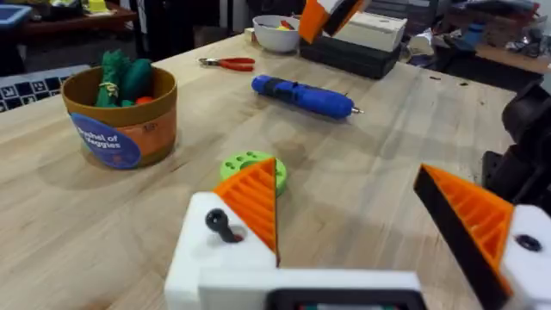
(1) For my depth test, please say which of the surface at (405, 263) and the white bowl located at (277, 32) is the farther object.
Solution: the white bowl located at (277, 32)
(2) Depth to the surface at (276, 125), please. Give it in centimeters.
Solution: 55.4 cm
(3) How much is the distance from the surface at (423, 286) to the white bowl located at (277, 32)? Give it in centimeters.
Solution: 67.0 cm
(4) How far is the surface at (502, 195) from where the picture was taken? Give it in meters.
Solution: 0.431 m
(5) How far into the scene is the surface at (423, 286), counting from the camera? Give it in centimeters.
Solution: 32.1 cm
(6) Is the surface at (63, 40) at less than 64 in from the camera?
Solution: no
